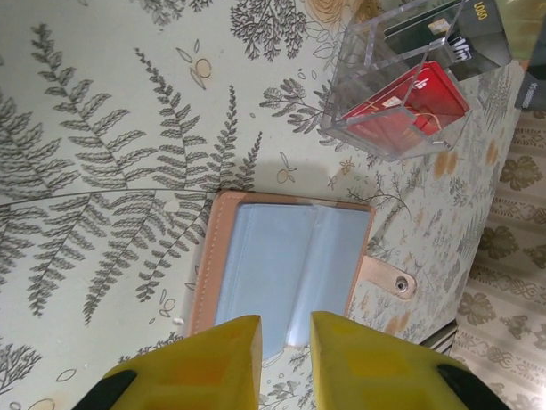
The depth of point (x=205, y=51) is 0.139 m.
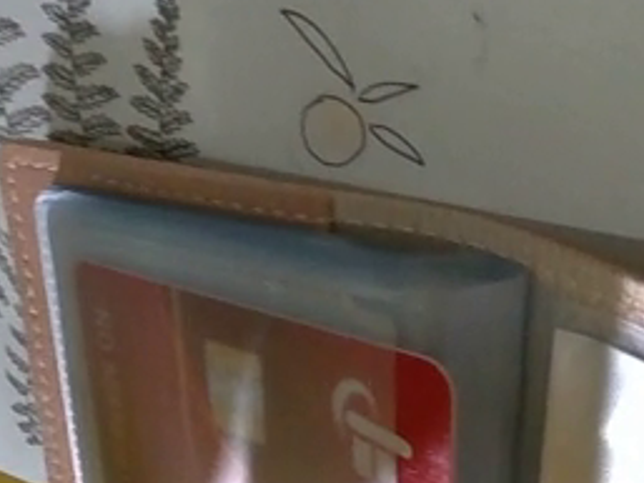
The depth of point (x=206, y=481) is 0.115 m.
